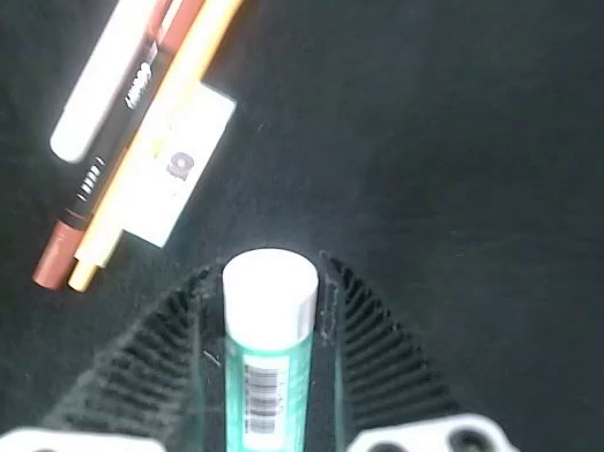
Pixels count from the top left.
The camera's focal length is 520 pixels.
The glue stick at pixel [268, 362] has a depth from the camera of 4.8 in.
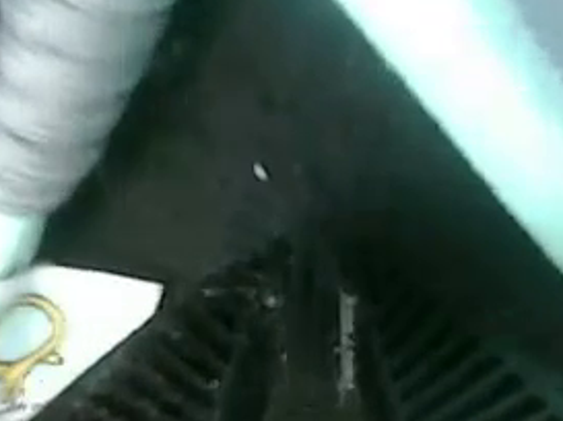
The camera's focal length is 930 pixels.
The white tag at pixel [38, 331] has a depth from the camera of 5.5 in.
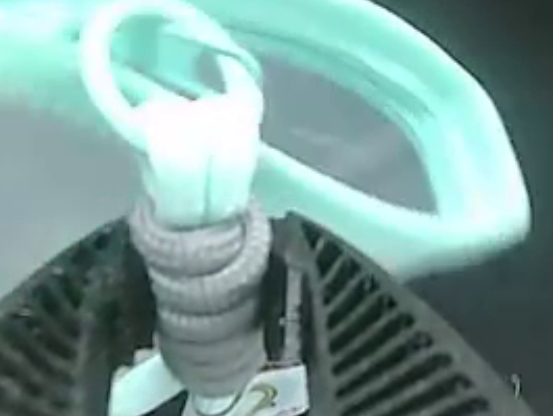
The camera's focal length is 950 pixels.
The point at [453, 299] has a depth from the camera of 16.0 in.
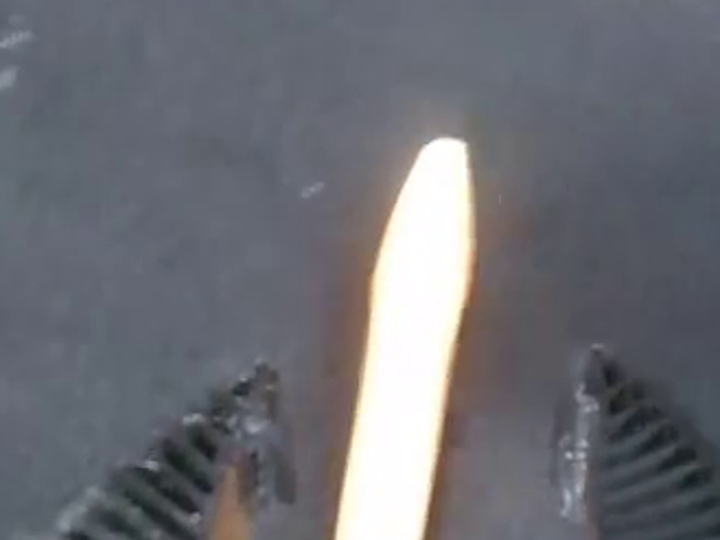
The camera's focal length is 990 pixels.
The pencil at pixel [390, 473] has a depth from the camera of 5.3 in.
